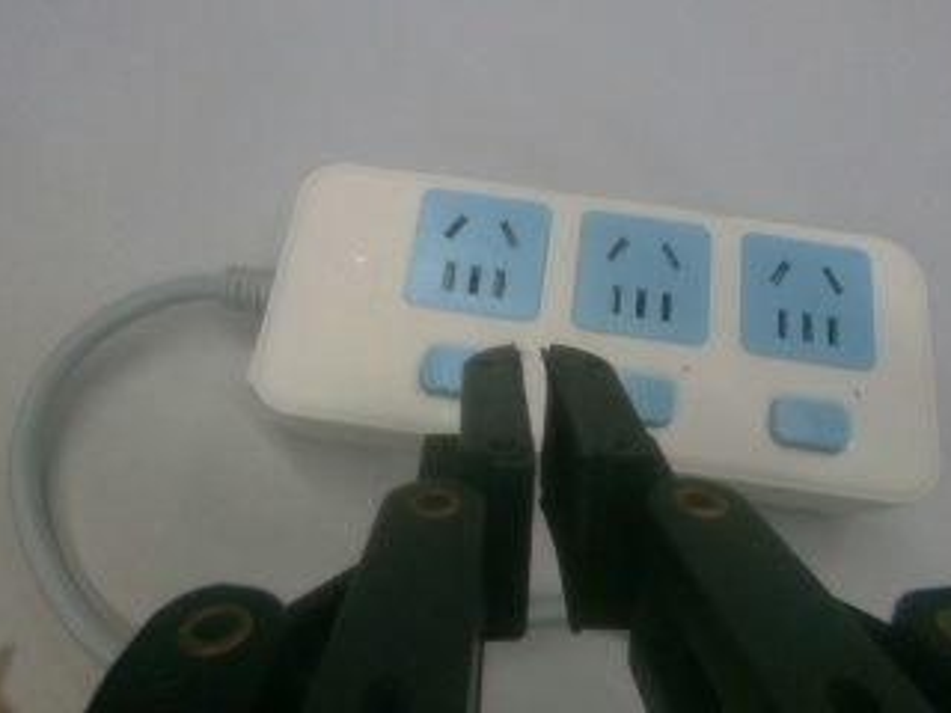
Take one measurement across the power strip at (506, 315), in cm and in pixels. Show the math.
Actual span ≈ 16.7 cm
Edge pixels: (273, 280), (934, 380)
Span in pixels = √((934 − 273)² + (380 − 280)²) = 669 px
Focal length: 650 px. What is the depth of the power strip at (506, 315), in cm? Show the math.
Distance = focal length × actual span ÷ span in pixels = 650 × 16.7 ÷ 669 = 16.2 cm
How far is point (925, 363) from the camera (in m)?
0.160
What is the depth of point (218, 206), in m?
0.203
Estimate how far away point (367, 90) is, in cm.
21.8
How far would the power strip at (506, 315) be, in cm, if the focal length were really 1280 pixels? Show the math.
Distance = focal length × actual span ÷ span in pixels = 1280 × 16.7 ÷ 669 = 32.0 cm
